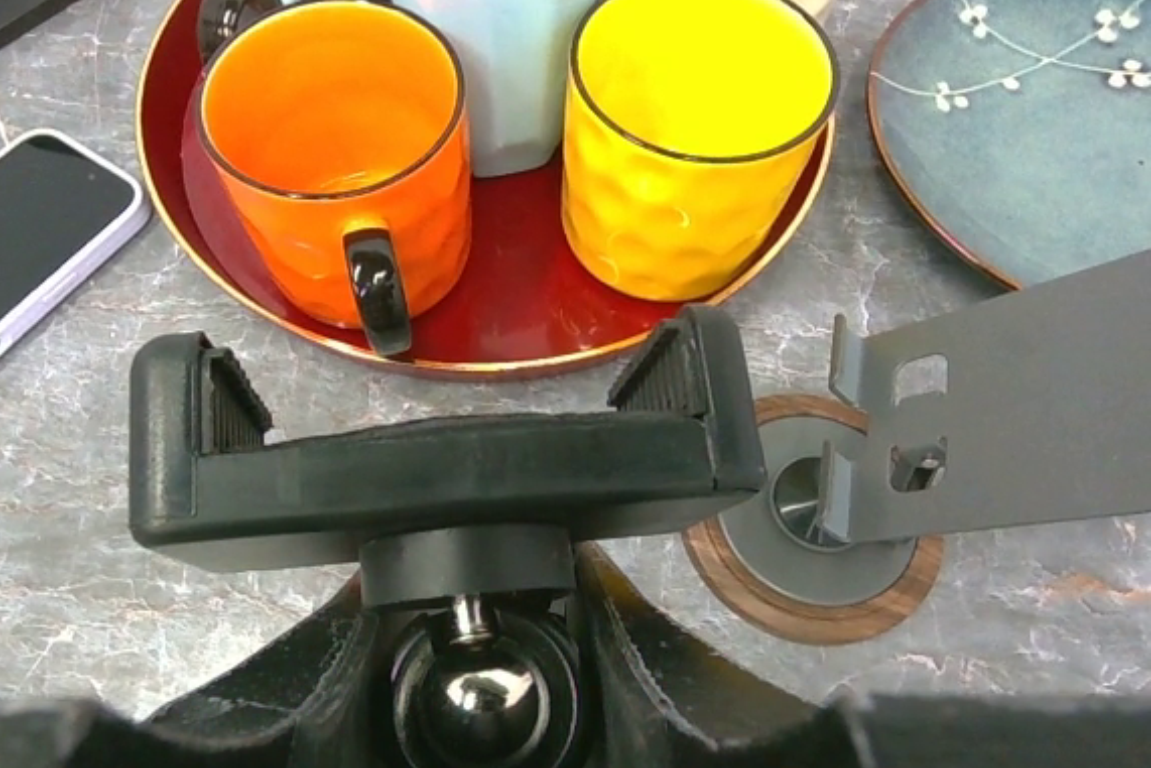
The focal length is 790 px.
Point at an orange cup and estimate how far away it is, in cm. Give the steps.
Position in the image: (333, 101)
Opposite edges: (334, 1), (334, 323)
Apparent size = 323 - 1 = 322 px
Physical size ~ 11.1 cm
Depth = focal length * physical size / apparent size = 790 * 11.1 / 322 = 27.2 cm
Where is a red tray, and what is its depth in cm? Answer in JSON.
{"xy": [527, 313], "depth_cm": 31.6}
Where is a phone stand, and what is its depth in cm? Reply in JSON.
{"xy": [992, 414], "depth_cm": 19.8}
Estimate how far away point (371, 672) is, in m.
0.097
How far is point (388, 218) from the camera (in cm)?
24.7
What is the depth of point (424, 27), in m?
0.262
